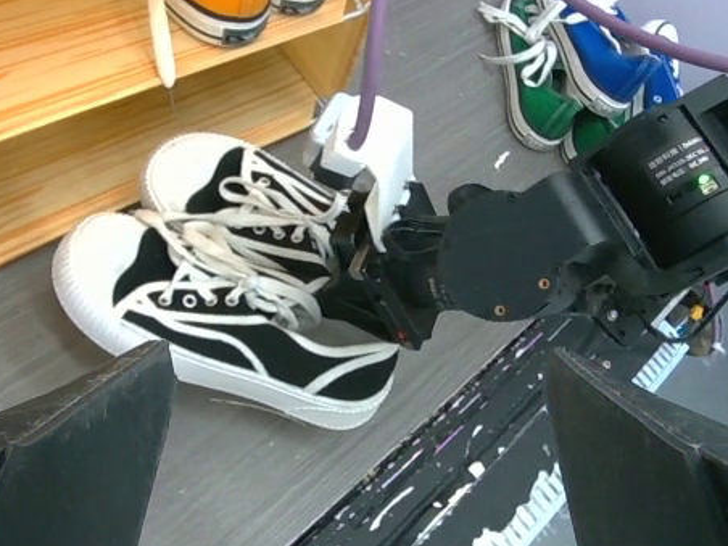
Q1. Compute the depth of point (274, 203) in camera coordinates. (in cm) Just the number.
A1. 47

Q2. Please estimate how far point (223, 537) lies from point (662, 277). (in cm) Just the number.
A2. 36

Q3. From this vantage point, how far off is point (662, 277)? (in cm) Just the number.
A3. 29

Q4. Checking: how far is point (223, 537) from my camera right now? (in cm) Just the number.
A4. 47

Q5. the depth at point (10, 508)? (in cm) Just the number.
A5. 8

Q6. From where this photo was taken, how far away is point (237, 41)? (in cm) Just the number.
A6. 46

Q7. What is the distance between the camera and point (653, 134)? (in cm) Just the number.
A7. 28

